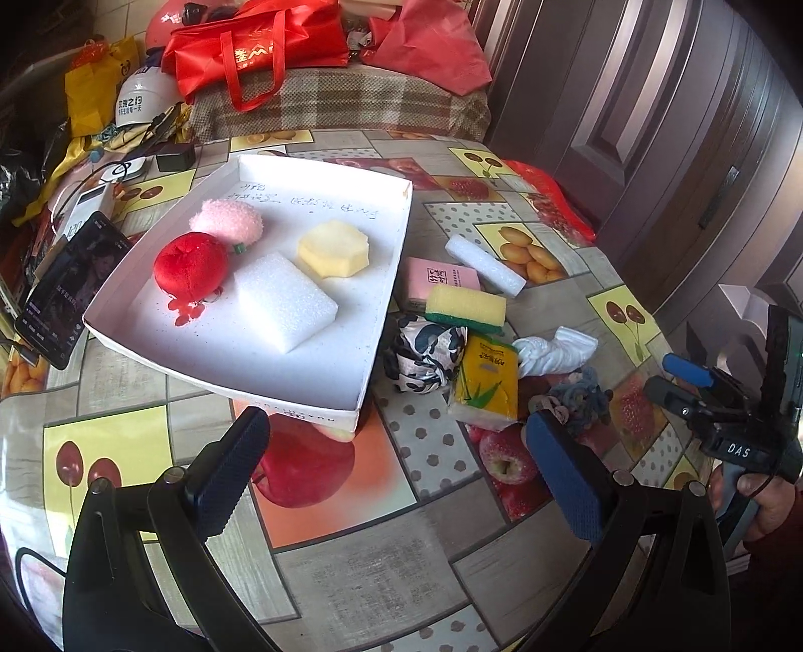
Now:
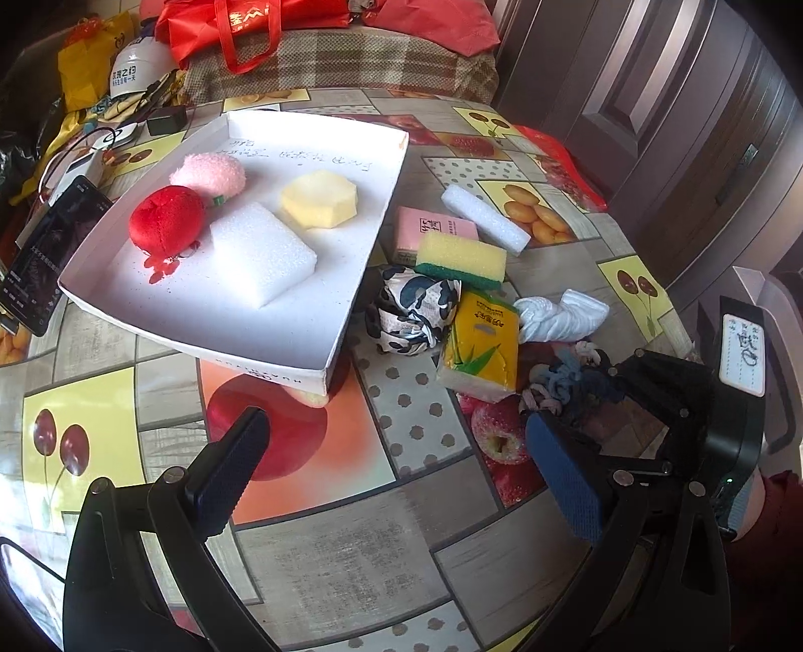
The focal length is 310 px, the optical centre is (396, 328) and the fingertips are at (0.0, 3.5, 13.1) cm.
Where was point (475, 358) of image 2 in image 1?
[481, 394]
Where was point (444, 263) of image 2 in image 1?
[453, 312]
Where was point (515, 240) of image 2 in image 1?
[512, 286]
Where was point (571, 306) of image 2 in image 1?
[564, 342]
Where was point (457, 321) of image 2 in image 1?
[464, 362]
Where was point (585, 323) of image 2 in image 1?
[576, 357]
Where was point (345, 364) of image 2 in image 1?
[367, 403]
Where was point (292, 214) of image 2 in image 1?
[310, 263]
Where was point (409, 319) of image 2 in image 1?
[424, 363]
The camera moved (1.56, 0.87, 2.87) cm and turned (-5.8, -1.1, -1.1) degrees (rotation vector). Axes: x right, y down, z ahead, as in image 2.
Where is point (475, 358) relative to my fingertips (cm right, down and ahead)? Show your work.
Same point in image 1: (481, 394)
Lens distortion: too large to triangulate
Depth by eye ≈ 18.6 cm
Right of the camera ≈ 4.9 cm
Down from the camera ≈ 1.9 cm
Offset = (right, down, depth) - fingertips = (4.9, 1.9, 18.6) - (0.0, 3.5, 13.1) = (4.9, -1.6, 5.5) cm
Between the fingers? no
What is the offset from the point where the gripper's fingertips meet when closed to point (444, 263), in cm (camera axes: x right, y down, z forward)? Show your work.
Same point in image 1: (453, 312)
Lens distortion: too large to triangulate
Depth by eye ≈ 19.8 cm
Right of the camera = (x - centre x) · depth / focal length = (444 - 396) · 19.8 / 310 = 3.1 cm
Down from the camera = (y - centre y) · depth / focal length = (263 - 328) · 19.8 / 310 = -4.2 cm
Offset = (right, down, depth) - fingertips = (3.1, -4.2, 19.8) - (0.0, 3.5, 13.1) = (3.1, -7.7, 6.7) cm
Between the fingers? no
